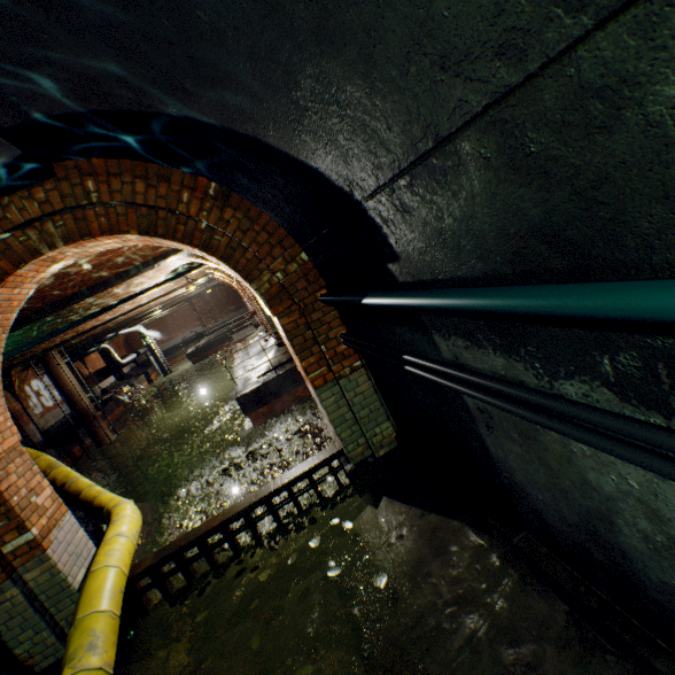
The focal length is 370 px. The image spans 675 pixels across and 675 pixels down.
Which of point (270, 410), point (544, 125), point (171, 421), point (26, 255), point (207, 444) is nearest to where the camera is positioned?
point (544, 125)

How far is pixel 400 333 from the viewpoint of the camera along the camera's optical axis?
2860 millimetres

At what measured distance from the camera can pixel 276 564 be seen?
4495 mm

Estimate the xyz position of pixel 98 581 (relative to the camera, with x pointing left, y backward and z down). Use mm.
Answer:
(2488, -3829, 2524)

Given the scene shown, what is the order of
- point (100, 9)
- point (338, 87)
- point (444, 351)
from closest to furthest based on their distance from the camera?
point (338, 87)
point (100, 9)
point (444, 351)

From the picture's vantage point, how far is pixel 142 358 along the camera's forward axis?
44860 mm

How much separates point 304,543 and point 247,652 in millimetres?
1211

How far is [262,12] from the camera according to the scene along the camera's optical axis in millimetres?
1279

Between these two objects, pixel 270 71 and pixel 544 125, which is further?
pixel 270 71

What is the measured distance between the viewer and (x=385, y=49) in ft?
3.70

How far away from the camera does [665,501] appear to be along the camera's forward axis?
1.35 meters

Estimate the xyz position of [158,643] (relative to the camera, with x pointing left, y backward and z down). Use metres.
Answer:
(1.92, -3.99, 3.27)

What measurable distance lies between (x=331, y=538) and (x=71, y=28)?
4.74 m

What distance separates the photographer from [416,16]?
98 centimetres

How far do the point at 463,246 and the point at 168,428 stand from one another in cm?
3476

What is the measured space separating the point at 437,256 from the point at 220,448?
24.2 m

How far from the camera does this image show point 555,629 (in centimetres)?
230

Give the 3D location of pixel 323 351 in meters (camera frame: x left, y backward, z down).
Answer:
(0.17, -4.23, 0.16)

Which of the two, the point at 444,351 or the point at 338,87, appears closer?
the point at 338,87

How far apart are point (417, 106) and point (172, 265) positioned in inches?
488

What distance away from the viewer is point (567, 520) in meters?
2.04

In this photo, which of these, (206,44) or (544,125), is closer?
(544,125)

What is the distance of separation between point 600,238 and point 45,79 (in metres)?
2.99
